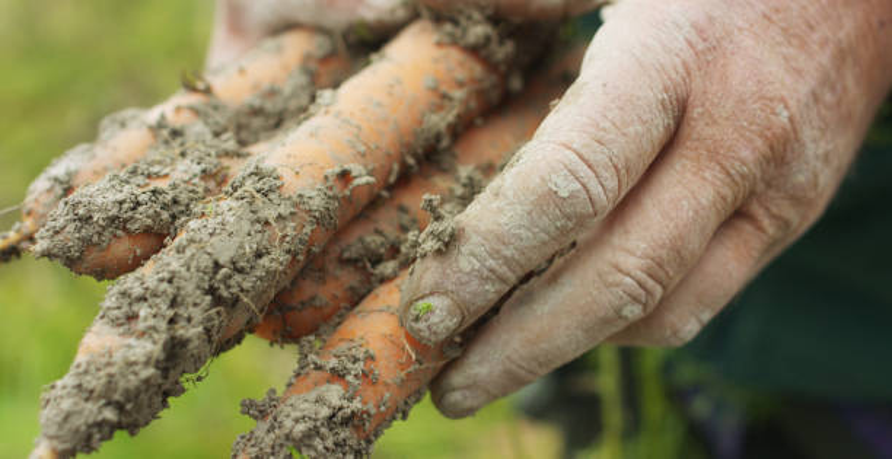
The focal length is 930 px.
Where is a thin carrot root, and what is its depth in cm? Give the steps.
Pixel: (405, 212)
Edges: (263, 337), (583, 51)
Size in the image = sqrt((583 - 263)^2 + (337 - 51)^2) = 429 px
True size: about 11.0 cm
Distance = focal length * true size / size in the image = 930 * 11.0 / 429 = 23.8 cm
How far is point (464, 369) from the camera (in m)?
0.222
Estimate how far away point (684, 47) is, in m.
0.208
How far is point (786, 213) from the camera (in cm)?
22.9
